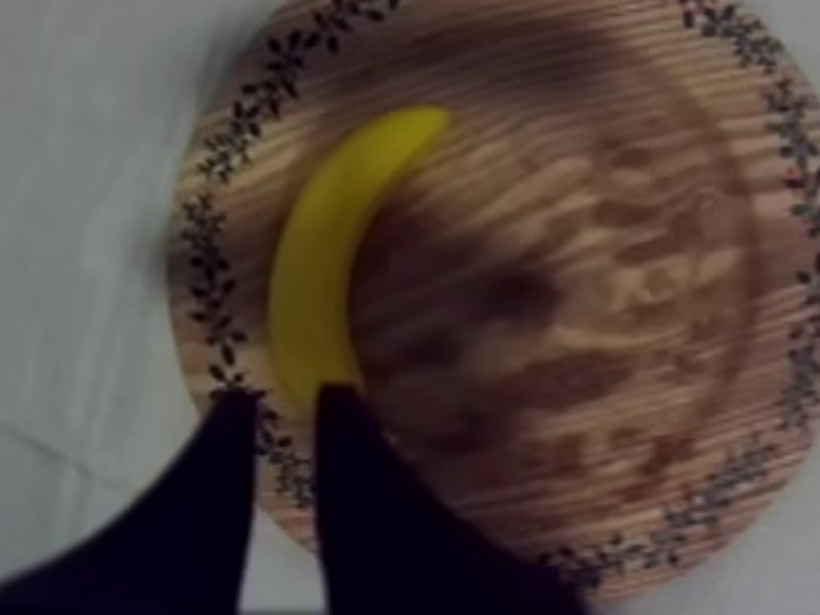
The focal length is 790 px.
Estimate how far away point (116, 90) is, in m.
0.373
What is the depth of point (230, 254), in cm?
35.1
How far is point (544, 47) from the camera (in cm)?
31.9
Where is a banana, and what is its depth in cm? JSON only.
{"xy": [346, 189], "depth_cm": 31.1}
